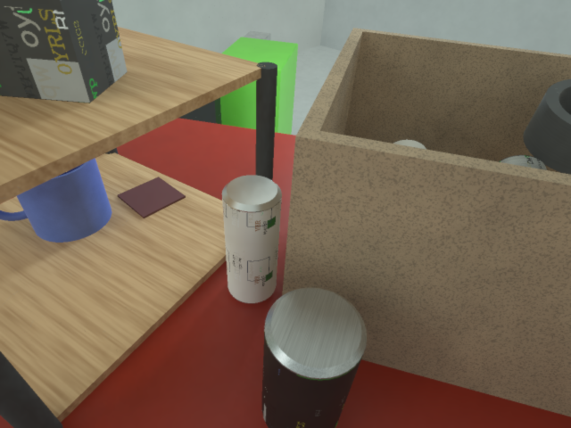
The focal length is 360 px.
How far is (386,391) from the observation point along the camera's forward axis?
1.062ft

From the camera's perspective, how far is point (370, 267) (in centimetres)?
26.9

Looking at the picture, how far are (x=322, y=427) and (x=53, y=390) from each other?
0.725 ft

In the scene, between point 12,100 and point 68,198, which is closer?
point 12,100

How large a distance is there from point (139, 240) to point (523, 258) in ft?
1.27

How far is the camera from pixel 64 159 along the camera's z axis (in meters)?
0.21

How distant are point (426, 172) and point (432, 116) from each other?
11.87 inches

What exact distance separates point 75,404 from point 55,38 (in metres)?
0.28

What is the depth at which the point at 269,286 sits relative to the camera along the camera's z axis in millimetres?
379

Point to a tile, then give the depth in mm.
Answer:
[151, 197], 498 mm

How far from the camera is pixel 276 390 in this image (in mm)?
241

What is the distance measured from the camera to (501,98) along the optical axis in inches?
17.27

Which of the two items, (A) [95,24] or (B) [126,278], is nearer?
(A) [95,24]

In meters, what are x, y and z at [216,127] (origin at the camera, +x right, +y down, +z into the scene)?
(-0.133, -0.167, 0.696)

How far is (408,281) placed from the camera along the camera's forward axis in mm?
268

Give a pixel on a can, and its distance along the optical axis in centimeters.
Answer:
[252, 236], 32.1 centimeters

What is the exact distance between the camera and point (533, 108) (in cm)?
43.6

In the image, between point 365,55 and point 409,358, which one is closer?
point 409,358

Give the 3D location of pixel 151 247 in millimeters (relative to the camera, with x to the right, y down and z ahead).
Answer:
(-159, 40, 430)
